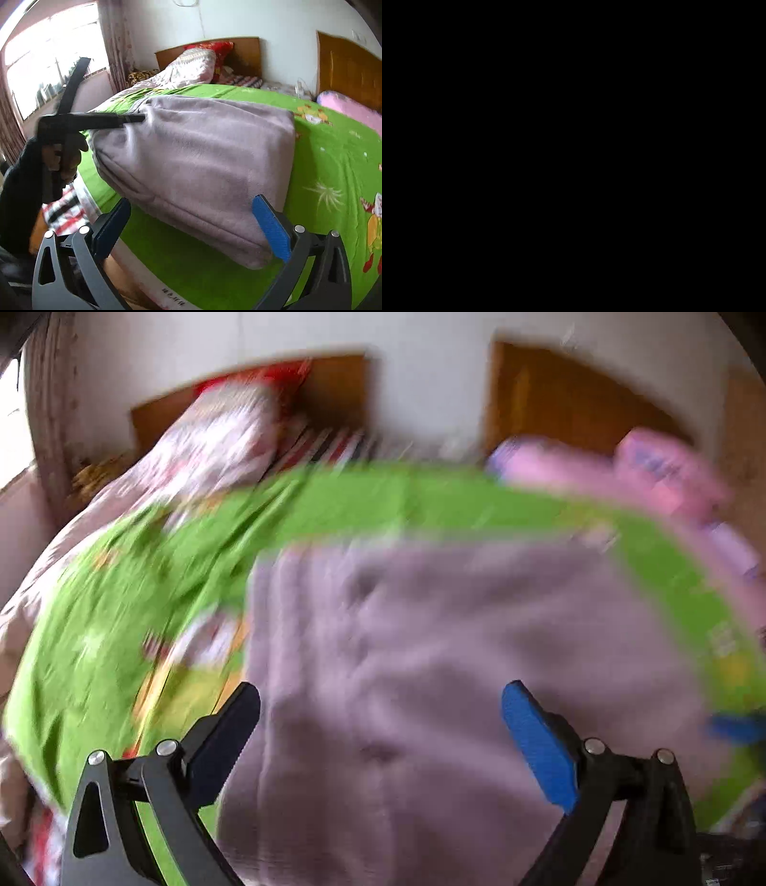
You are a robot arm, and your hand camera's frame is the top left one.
The pale lilac pants at x=198, y=152 is how far from the camera?
Answer:
The distance from the camera to the pale lilac pants at x=198, y=152 is 16.4 cm.
Quick one: the wooden headboard at x=246, y=50 nearer the lens than the surface at x=233, y=125?
Answer:
no
Please tell me the depth of the surface at x=233, y=277 as seen from the camera.
Answer:
The surface at x=233, y=277 is at a depth of 10.2 cm.
Quick sanity check: the surface at x=141, y=179 more than 20 cm out from the camera?
Answer:
no
